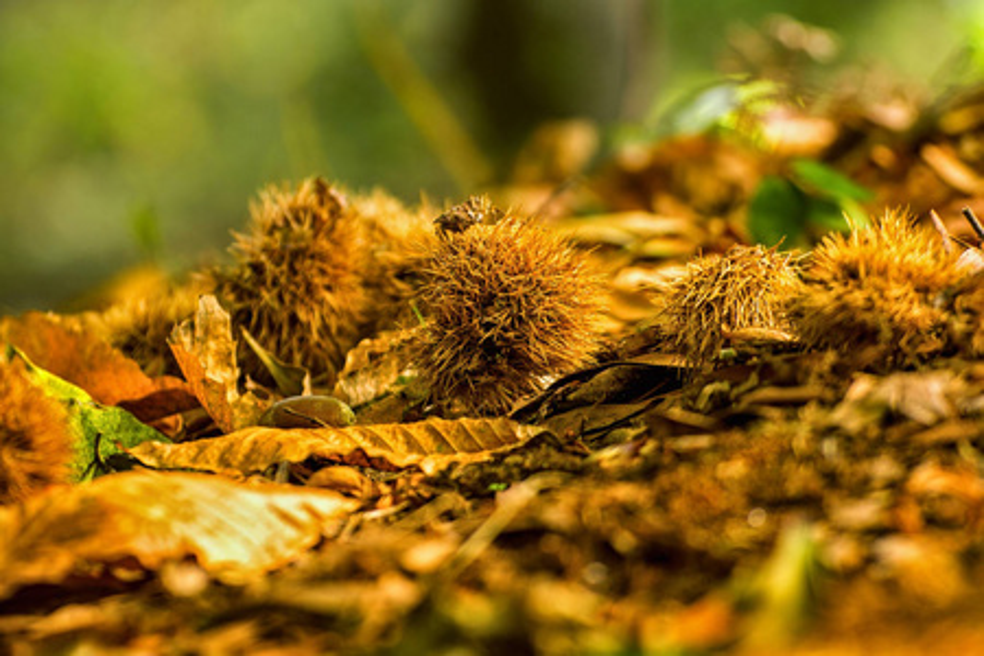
1. Tell me if the green leaf at (90, 425) is beyond 30 centimetres from the camera.
A: No
B: Yes
B: Yes
2. I'd like to know which is nearer the camera: the surface at (849, 558) or the spiky chestnut husk at (504, 313).
A: the surface at (849, 558)
B: the spiky chestnut husk at (504, 313)
A: the surface at (849, 558)
3. Quick check: how far is the dead leaf fragment at (342, 444) from the green leaf at (90, 425)?
A: 4.6 centimetres
B: 2.7 centimetres
C: 7.9 centimetres
D: 1.6 centimetres
C: 7.9 centimetres
